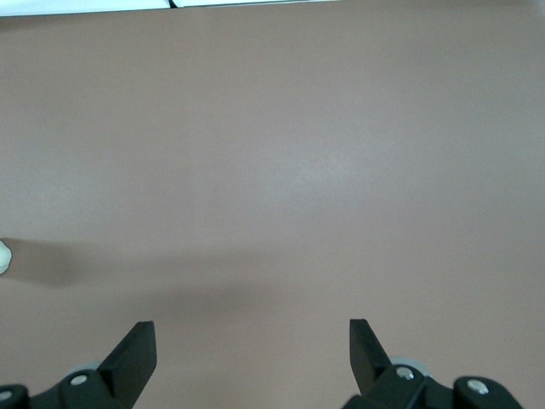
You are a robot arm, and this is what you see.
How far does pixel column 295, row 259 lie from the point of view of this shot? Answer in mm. 628
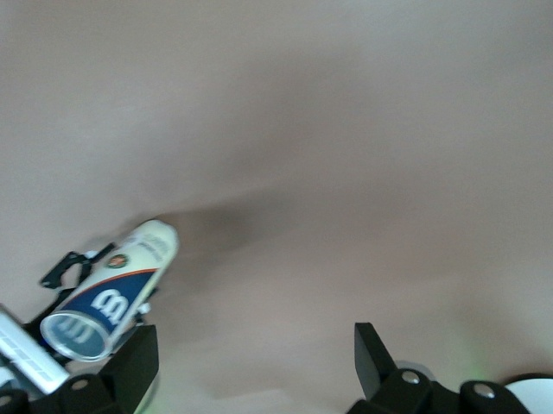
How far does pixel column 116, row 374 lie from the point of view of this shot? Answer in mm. 113
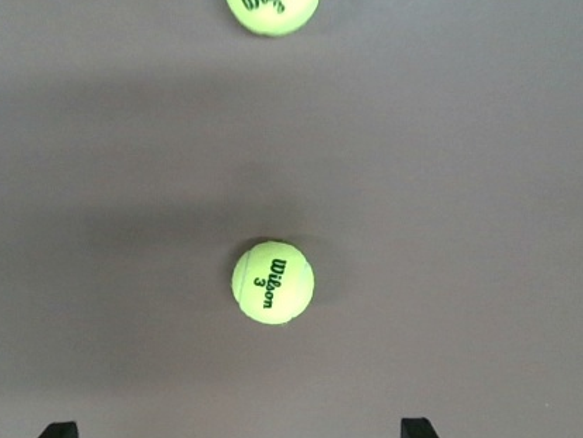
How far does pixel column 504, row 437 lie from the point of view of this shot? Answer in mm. 556
